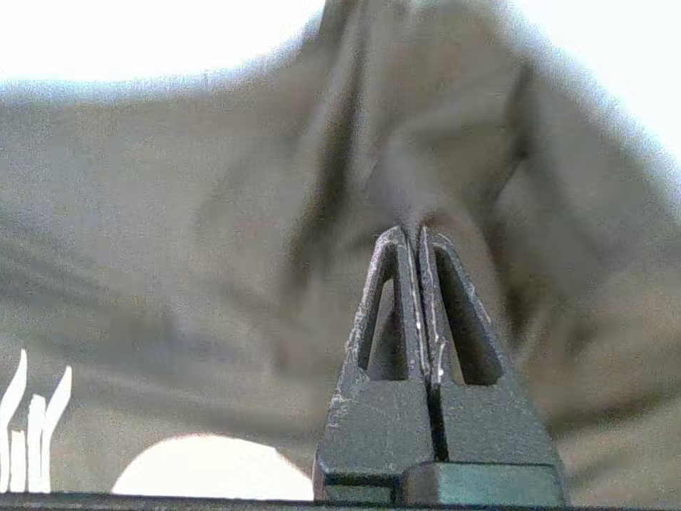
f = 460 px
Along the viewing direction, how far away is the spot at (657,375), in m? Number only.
0.162

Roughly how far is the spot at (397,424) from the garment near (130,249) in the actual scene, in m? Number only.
0.181

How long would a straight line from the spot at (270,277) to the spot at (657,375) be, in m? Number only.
0.155

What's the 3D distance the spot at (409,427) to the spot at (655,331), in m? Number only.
0.137

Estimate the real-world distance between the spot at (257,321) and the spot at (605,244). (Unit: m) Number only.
0.145

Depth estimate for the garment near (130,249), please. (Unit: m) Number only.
0.218

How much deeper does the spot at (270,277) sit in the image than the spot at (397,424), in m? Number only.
0.119

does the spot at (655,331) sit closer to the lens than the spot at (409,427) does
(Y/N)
N.

